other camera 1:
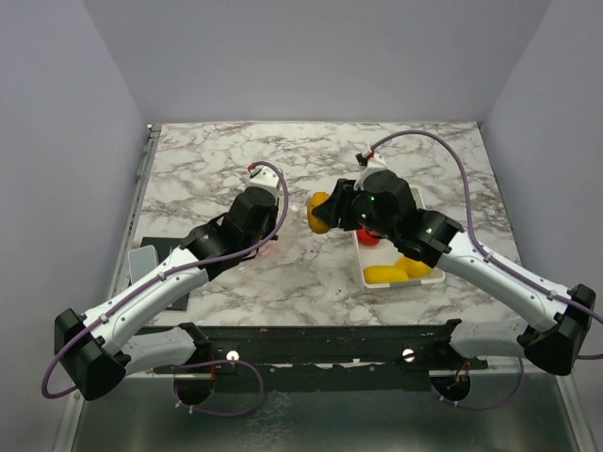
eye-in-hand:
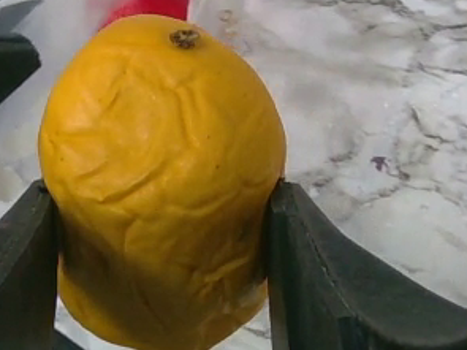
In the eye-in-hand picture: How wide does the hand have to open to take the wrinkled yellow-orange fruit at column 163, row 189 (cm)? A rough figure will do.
Approximately 5cm.
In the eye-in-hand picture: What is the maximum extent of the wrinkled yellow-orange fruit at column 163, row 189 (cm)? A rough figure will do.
Approximately 7cm.
